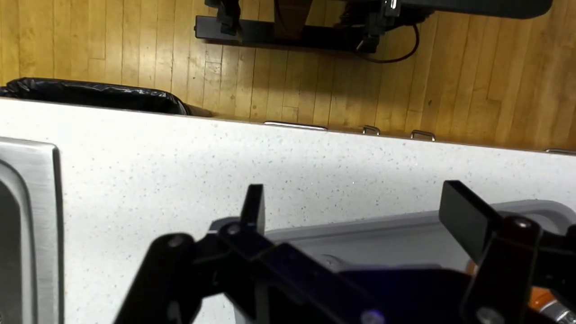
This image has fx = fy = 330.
Where along the depth axis is the surface at (230, 248), counting from the camera?
0.106 meters
Which is nearer in depth, the surface at (70, 135) or the surface at (178, 65)?
the surface at (70, 135)
the surface at (229, 154) or the surface at (351, 72) nearer to camera
the surface at (229, 154)
How far away does the surface at (465, 166) sit from the point where this was shot?
0.378 meters
